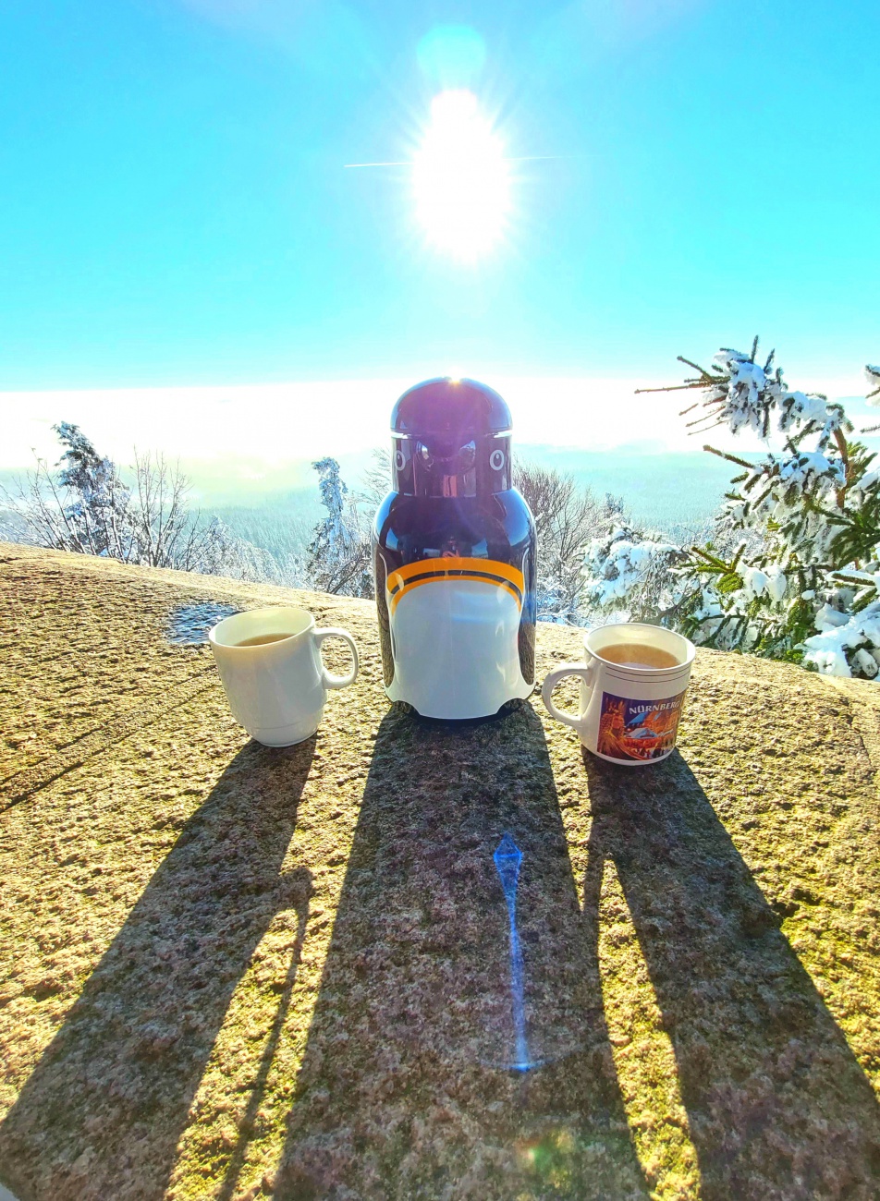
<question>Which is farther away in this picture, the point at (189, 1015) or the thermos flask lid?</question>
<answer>The thermos flask lid.</answer>
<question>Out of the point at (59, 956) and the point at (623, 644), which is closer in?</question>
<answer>The point at (59, 956).</answer>
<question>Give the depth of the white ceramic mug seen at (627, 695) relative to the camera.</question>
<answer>About 447 mm.</answer>
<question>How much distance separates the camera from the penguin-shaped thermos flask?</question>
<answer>About 479 mm.</answer>
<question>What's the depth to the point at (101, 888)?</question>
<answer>About 401 mm.</answer>
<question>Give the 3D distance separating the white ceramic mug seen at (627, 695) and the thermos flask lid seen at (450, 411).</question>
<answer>About 241 mm.</answer>
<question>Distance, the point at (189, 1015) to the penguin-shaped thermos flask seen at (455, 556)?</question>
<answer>About 320 mm.</answer>
